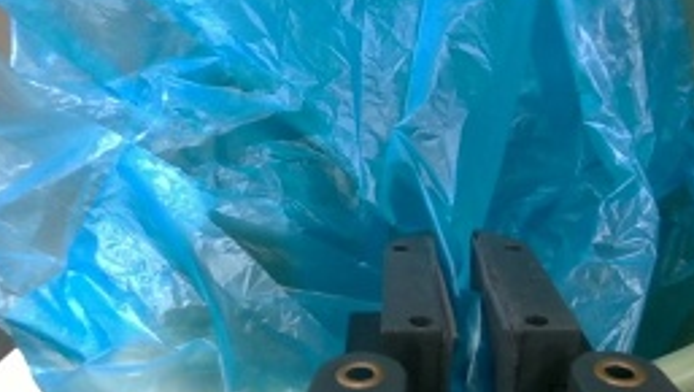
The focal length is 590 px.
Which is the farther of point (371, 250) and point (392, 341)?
point (371, 250)

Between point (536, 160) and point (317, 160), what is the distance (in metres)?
0.054

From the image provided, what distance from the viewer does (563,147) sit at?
14.1 cm

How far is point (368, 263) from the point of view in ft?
0.421

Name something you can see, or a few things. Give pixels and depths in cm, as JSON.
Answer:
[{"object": "blue bag", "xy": [282, 123], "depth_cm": 13.9}]

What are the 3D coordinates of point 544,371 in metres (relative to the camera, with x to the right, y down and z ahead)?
(0.026, 0.023, 0.074)

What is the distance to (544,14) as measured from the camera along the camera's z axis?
142 mm

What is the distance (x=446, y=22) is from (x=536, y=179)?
4.3cm

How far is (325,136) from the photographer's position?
0.443 ft

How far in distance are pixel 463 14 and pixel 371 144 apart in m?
0.036

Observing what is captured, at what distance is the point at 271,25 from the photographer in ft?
0.477

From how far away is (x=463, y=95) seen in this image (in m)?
0.131

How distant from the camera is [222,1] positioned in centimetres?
14.9

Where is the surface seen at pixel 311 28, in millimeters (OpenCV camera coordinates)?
(-8, -39, 143)

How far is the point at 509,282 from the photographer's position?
0.282 feet

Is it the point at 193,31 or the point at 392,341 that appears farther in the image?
the point at 193,31

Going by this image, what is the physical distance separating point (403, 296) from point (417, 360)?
11 mm
